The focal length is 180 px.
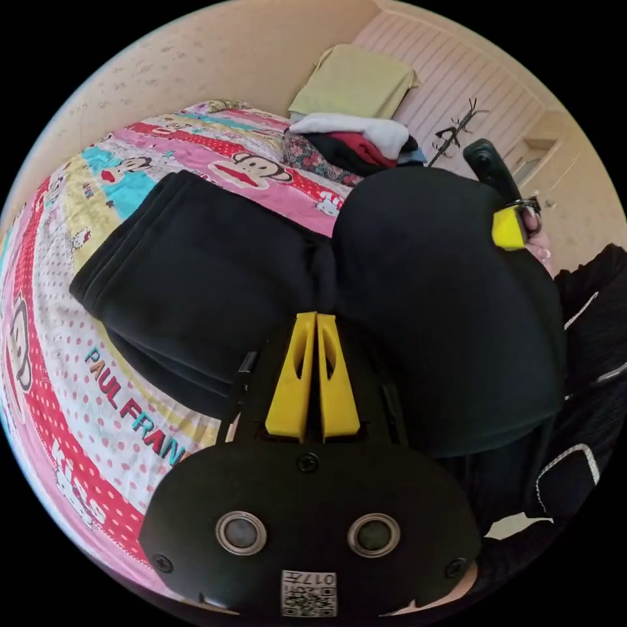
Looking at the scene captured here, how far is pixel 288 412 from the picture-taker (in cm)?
6.6

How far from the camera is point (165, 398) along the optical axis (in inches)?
4.69

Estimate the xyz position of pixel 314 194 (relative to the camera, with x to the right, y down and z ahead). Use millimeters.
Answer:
(-2, -263, 337)

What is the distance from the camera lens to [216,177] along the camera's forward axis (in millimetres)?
288

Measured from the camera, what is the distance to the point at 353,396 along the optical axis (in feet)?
0.24

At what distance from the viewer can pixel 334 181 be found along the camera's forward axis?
0.45 metres

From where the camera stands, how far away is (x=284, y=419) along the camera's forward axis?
0.208ft

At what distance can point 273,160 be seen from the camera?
392 millimetres

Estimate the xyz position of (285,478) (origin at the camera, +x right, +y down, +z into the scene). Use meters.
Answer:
(-0.009, 0.045, 0.041)

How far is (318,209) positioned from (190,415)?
366 millimetres

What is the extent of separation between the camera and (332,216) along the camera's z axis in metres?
0.32

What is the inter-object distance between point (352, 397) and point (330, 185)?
51.6 centimetres

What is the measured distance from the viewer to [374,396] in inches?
2.86

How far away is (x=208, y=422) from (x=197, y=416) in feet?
0.04

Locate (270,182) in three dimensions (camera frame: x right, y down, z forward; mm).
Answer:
(-96, -295, 325)

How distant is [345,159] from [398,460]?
2.028 feet

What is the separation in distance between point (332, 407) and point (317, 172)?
0.58 meters

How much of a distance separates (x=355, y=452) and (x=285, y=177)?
1.591 ft
